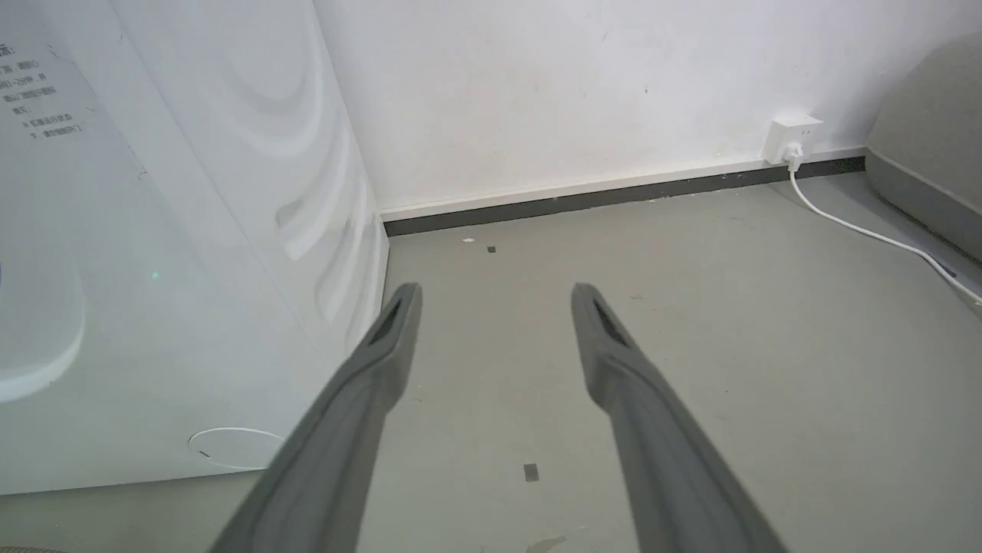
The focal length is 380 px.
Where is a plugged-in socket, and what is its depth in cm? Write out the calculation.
Location: (799, 127)
Opposite edges: (769, 132), (812, 147)
Span in the image = sqrt((812 - 769)^2 + (147 - 132)^2) = 46 px
True span: about 9.9 cm
Distance from the camera = focal length * true span / span in the image = 380 * 9.9 / 46 = 81.8 cm
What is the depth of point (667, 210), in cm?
83.4
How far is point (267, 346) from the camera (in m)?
0.314
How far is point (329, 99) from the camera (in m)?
0.579
